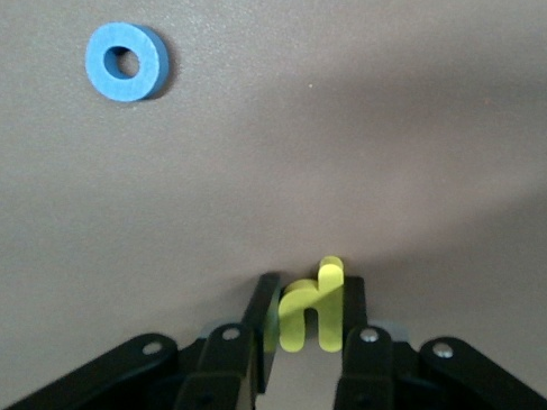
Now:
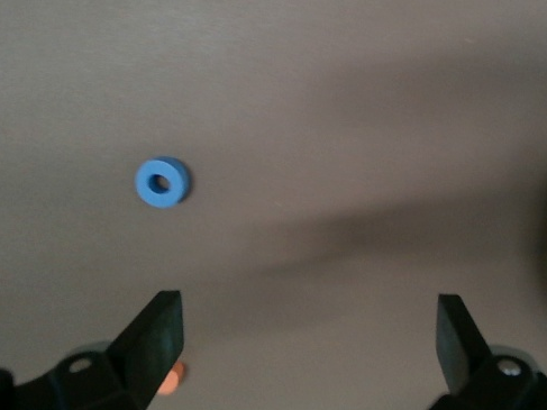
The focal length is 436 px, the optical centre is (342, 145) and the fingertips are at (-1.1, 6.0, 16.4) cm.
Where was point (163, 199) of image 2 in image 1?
[123, 88]
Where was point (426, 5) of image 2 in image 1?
out of view
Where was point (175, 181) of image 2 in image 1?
[149, 62]
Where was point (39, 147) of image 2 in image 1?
out of view
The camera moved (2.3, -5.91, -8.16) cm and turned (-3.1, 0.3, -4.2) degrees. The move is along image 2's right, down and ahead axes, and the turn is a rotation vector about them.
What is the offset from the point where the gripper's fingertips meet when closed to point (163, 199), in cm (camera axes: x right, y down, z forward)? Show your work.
In image 1: (123, 88)
Lens distortion: small
Without the rotation = (123, 88) rotated by (3.1, -0.3, 4.2) degrees = (124, 47)
Disparity in y = 47 − 199 = -152 px
Pixels from centre = 47 − 145 = -98 px
Depth = (focal length × move down − pixels from centre × move ahead) ÷ disparity = (436 × (-5.91) − (-98) × (-8.16)) ÷ (-152) = (-2576.76 − 799.68) ÷ (-152) = -3376.44 ÷ (-152) = 22.2 cm
Right of the camera = (x − centre x) × depth ÷ focal length = (163 − 342) × 22.2 ÷ 436 = -9.1 cm
Down from the camera = (y − centre y) × depth ÷ focal length = (199 − 145) × 22.2 ÷ 436 = 2.7 cm
Offset = (right, down, depth) − fingertips = (-9.1, 2.7, 22.2) − (-1.1, 6.0, 16.4) = (-8.0, -3.3, 5.8) cm
If I closed now, would that point be between the fingertips? no
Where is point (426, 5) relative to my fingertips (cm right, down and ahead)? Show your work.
In image 1: out of view, so can't triangulate
Depth by eye ≈ 19.9 cm
Right of the camera = (x − centre x) × depth ÷ focal length = (426 − 342) × 19.9 ÷ 436 = 3.8 cm
Down from the camera = (y − centre y) × depth ÷ focal length = (5 − 145) × 19.9 ÷ 436 = -6.4 cm
Offset = (right, down, depth) − fingertips = (3.8, -6.4, 19.9) − (-1.1, 6.0, 16.4) = (4.9, -12.4, 3.5) cm
If I closed now, would that point be between the fingertips? no
